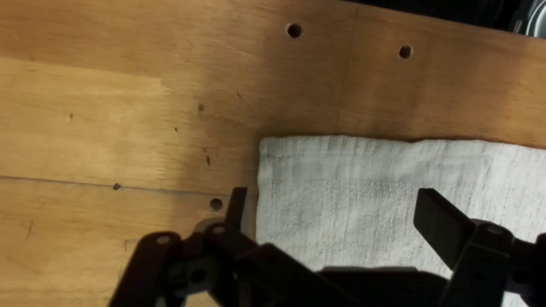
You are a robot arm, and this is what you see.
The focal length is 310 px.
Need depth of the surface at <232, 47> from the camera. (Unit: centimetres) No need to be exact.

Approximately 21 centimetres.

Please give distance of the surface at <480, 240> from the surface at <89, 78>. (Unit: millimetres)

Best guess: 224 millimetres.

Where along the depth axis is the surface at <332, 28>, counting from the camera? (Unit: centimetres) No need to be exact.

Estimated at 21 centimetres.

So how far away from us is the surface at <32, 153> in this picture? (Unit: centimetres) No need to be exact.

The camera is 21 centimetres from the surface at <32, 153>.

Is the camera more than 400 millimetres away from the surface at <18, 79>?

No.

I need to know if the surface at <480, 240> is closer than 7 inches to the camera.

Yes.

